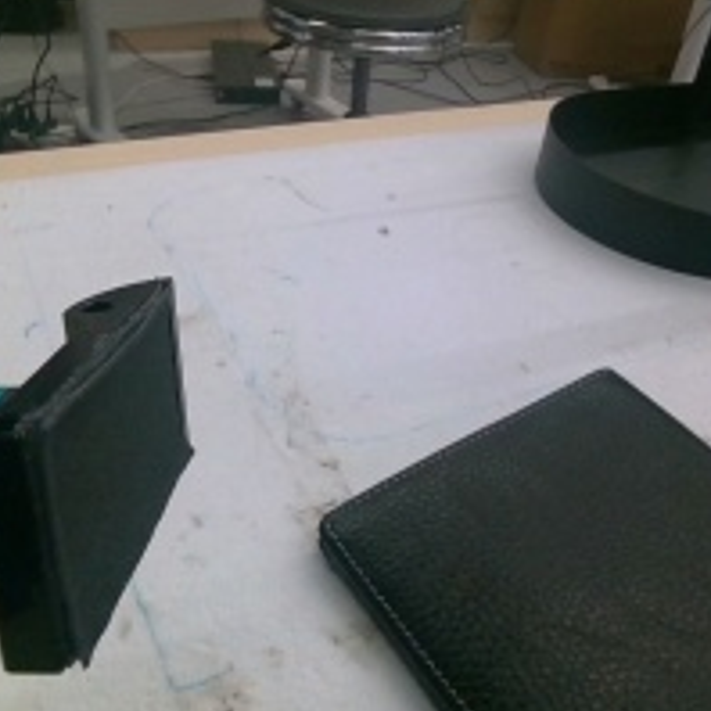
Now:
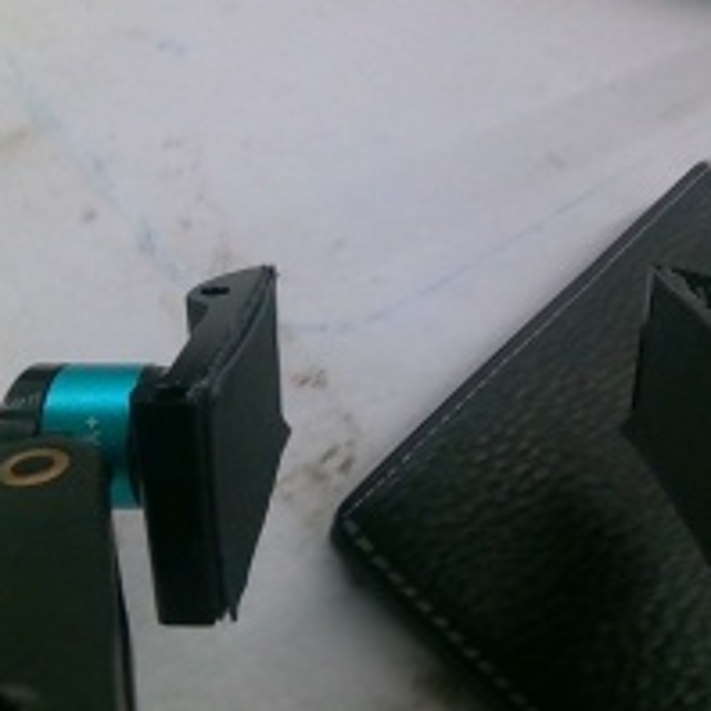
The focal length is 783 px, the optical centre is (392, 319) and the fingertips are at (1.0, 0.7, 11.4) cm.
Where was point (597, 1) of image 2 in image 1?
[584, 275]
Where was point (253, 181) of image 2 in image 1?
[322, 356]
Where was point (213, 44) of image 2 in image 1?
[316, 280]
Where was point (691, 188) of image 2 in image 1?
[594, 379]
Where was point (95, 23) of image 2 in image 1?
[248, 262]
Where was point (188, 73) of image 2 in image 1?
[297, 294]
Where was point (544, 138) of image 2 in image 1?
[519, 353]
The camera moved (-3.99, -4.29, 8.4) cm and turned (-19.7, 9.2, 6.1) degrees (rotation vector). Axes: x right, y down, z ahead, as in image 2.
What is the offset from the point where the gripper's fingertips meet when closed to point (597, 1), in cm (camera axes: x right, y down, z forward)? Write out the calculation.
In image 1: (584, 275)
Lens distortion: small
Corrected for the turn = (584, 275) rotated by (19.7, -9.2, -6.1) degrees = (443, -22)
Parallax in x = 443 - 597 = -154 px
Pixels from centre = 443 - 392 = 51 px
Depth = (focal length × move right - pixels from centre × move ahead) / parallax = (783 × (-3.99) - 51 × 8.4) / (-154) = (-3124.17 - 428.4) / (-154) = -3552.57 / (-154) = 23.1 cm
Right of the camera = (x - centre x) × depth / focal length = (597 - 392) × 23.1 / 783 = 6.0 cm
Down from the camera = (y - centre y) × depth / focal length = (1 - 319) × 23.1 / 783 = -9.4 cm
From the fingertips = (right, down, depth) - fingertips = (6.0, -9.4, 23.1) - (1.0, 0.7, 11.4) = (5.0, -10.1, 11.7) cm
Is that point where the fingertips would close? no
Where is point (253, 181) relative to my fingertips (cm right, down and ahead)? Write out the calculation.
In image 1: (322, 356)
Lens distortion: small
Corrected for the turn = (322, 356) rotated by (19.7, -9.2, -6.1) degrees = (175, 92)
Parallax in y = 92 - 181 = -89 px
Pixels from centre = 92 - 319 = -227 px
Depth = (focal length × move down - pixels from centre × move ahead) / parallax = (783 × (-4.29) - (-227) × 8.4) / (-89) = (-3359.07 - (-1906.8)) / (-89) = -1452.27 / (-89) = 16.3 cm
Right of the camera = (x - centre x) × depth / focal length = (253 - 392) × 16.3 / 783 = -2.9 cm
Down from the camera = (y - centre y) × depth / focal length = (181 - 319) × 16.3 / 783 = -2.9 cm
From the fingertips = (right, down, depth) - fingertips = (-2.9, -2.9, 16.3) - (1.0, 0.7, 11.4) = (-3.9, -3.6, 4.9) cm
Is that point where the fingertips would close? no
